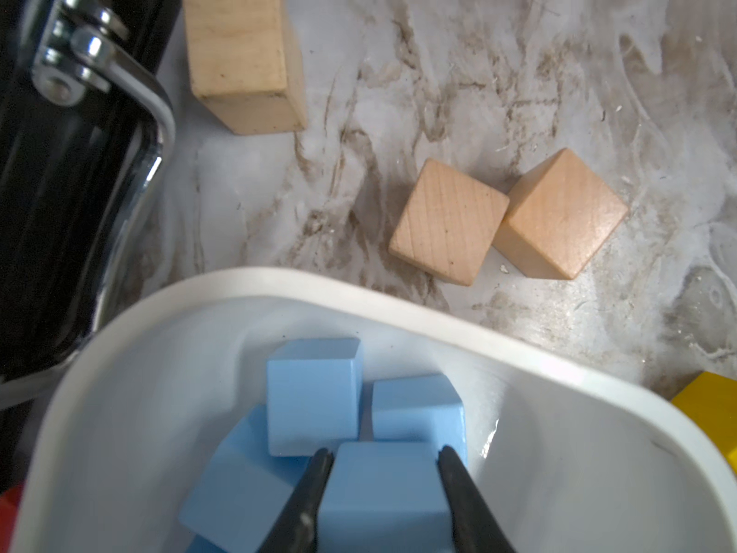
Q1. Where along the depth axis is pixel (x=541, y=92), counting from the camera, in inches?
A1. Approx. 4.9 in.

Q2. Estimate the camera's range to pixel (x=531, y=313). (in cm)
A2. Approx. 12.6 cm.

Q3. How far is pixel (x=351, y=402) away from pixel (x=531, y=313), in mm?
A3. Approx. 82 mm.

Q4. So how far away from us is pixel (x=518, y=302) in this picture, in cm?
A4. Approx. 12.6 cm.

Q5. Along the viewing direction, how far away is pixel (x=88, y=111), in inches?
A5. Approx. 4.0 in.

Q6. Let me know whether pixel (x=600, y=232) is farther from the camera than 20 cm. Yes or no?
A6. No.

